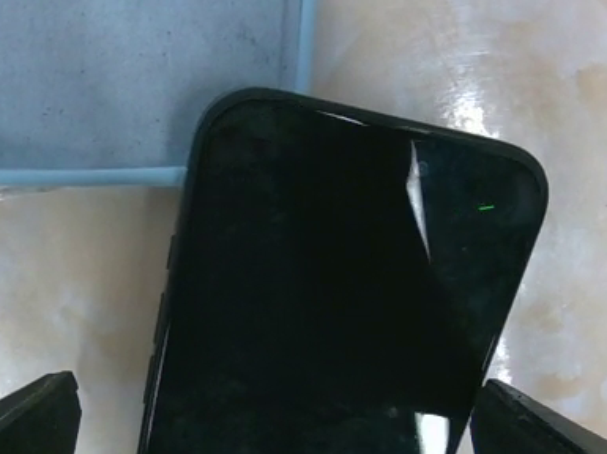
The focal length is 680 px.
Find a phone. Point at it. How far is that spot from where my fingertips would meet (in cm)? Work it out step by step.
Where the fingertips would meet: pixel (268, 397), depth ~ 14.9 cm
Phone: pixel (361, 218), depth ~ 12.9 cm
Forward = object depth - fingertip depth = 12.9 - 14.9 = -2.0 cm
Right of the fingertips ~ 1.8 cm
Down from the fingertips ~ -3.6 cm
Distance = sqrt(forward**2 + right**2 + down**2) = sqrt((-2.0)**2 + 1.8**2 + (-3.6)**2) = 4.5 cm
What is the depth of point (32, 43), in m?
0.122
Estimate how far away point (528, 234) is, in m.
0.132
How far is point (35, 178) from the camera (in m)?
0.124
